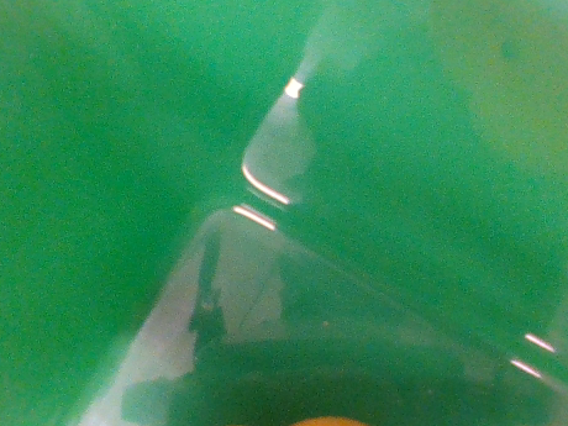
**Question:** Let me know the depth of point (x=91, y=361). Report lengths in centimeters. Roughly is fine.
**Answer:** 17 centimeters.

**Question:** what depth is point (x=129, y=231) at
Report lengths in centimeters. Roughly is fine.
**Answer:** 17 centimeters.

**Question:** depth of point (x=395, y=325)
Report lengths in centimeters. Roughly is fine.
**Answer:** 17 centimeters.

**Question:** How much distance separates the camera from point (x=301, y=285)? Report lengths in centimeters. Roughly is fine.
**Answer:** 17 centimeters.

